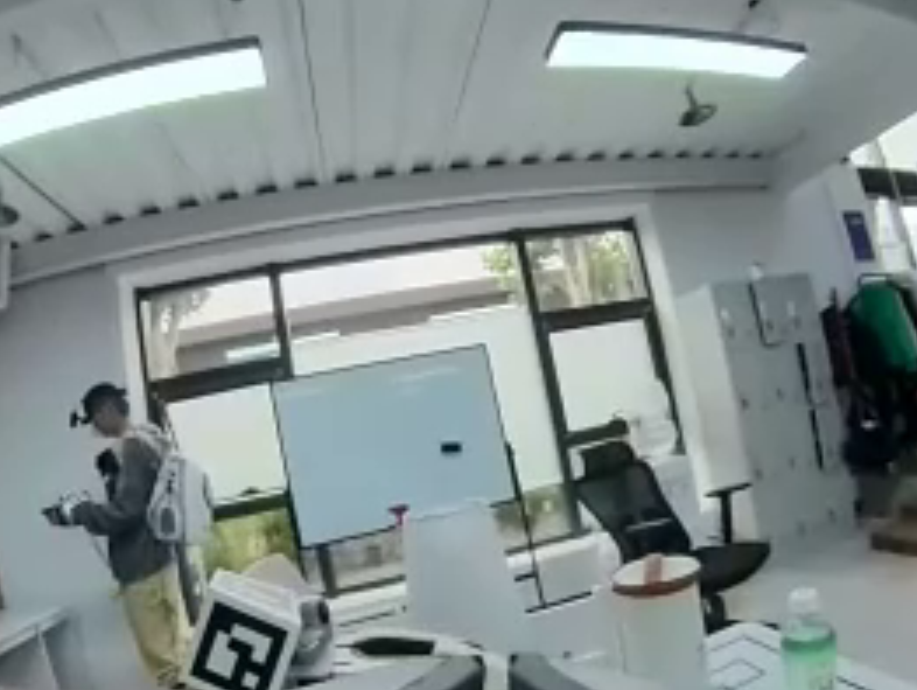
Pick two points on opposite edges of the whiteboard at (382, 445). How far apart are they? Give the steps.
Actual size ≈ 118.3 cm
Opposite edges: (284, 466), (499, 421)
Apparent size = √((499 − 284)² + (466 − 421)²) = 220 px
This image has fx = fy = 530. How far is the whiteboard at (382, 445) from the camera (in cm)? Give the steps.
Depth = focal length × actual size ÷ apparent size = 530 × 118.3 ÷ 220 = 285.0 cm
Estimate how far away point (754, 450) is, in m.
3.053
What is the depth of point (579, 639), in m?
1.099
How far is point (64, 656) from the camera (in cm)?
254.2
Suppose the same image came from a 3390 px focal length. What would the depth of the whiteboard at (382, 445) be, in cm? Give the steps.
Depth = focal length × actual size ÷ apparent size = 3390 × 118.3 ÷ 220 = 1822.9 cm
